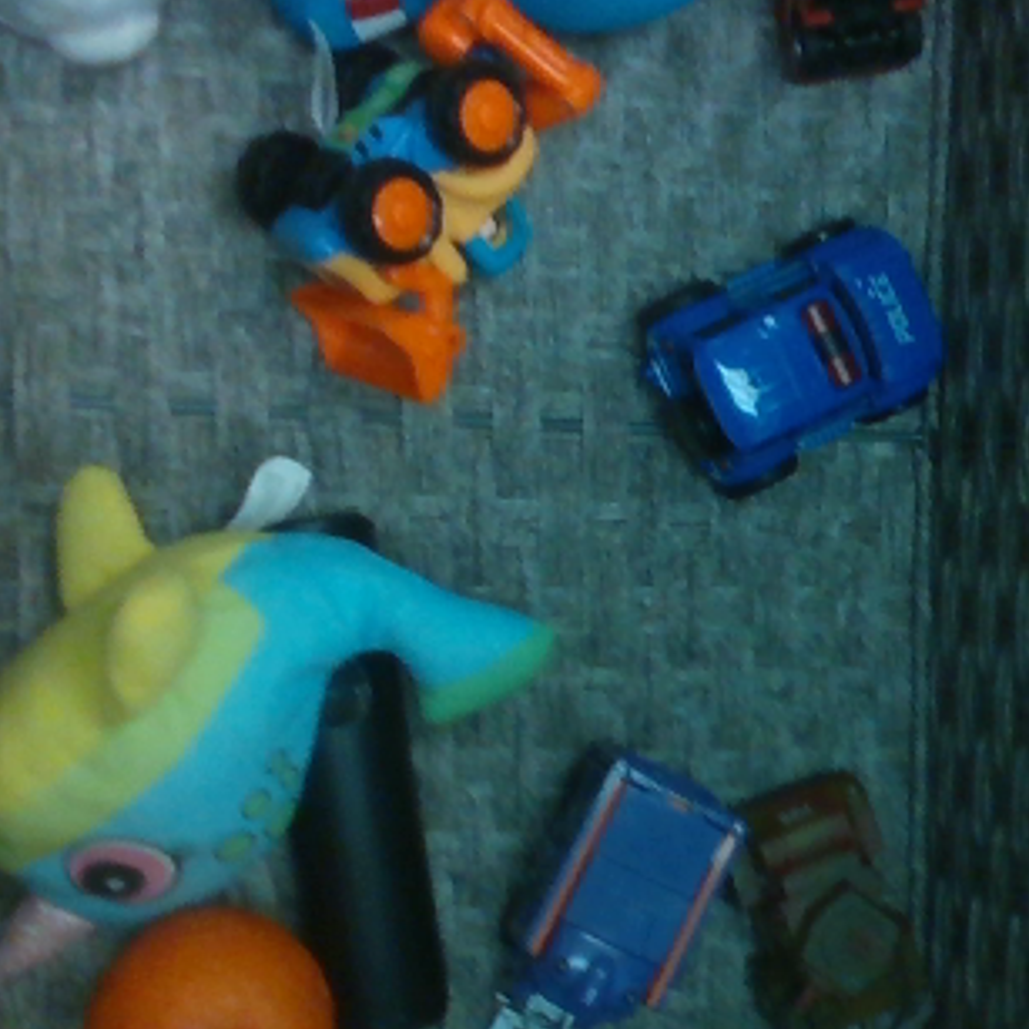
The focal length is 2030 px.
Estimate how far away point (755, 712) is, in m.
0.66
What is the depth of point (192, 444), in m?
0.59
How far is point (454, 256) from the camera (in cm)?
57.9
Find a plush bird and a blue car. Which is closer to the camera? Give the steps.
Plush bird: at (169, 722), depth ~ 53.8 cm
Blue car: at (785, 350), depth ~ 60.0 cm
Comparison: 53.8 < 60.0
Closer: plush bird
